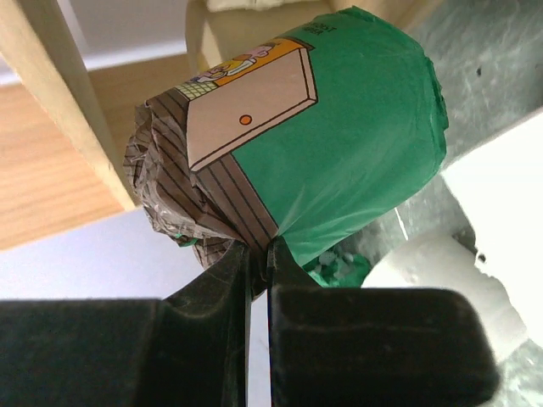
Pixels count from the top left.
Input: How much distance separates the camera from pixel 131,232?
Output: 79.0 cm
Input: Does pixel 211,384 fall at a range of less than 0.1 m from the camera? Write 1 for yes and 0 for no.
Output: 1
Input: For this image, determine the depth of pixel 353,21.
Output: 15.1 cm
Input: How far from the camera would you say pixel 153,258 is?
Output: 79.5 cm
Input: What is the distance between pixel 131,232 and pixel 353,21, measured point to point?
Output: 76.1 cm
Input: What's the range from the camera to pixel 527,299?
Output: 15.8 cm
